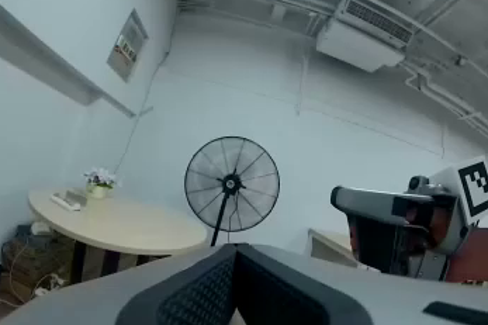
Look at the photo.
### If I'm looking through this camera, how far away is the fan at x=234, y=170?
1751 millimetres

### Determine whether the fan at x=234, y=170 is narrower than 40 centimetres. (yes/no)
no

